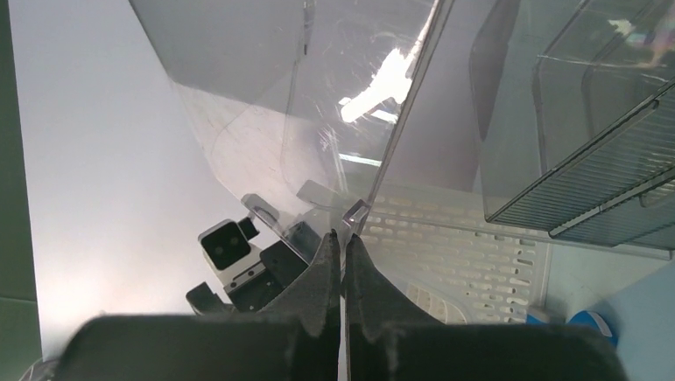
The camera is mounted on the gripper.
Prompt: I'm wondering how far point (148,238) is from point (659,379). Give it in centimetres.
Response: about 87.7 centimeters

Prompt: I'm wondering how far point (517,147) is from point (97,135). Give it in centimetres.
Response: about 80.6 centimeters

Prompt: I'm wondering how far point (45,222) is from point (524,95). Give it in centimetres.
Response: about 97.1 centimeters

Prompt: Tell me the distance from the camera to point (524,95). Give it in centimetres.
Response: about 33.7 centimeters

Prompt: Along the viewing direction, how far away is point (517,147), in centimetres?
Response: about 32.7 centimeters

Prompt: What's the camera depth reading for point (91,214), in centimetres?
Response: about 83.5 centimeters

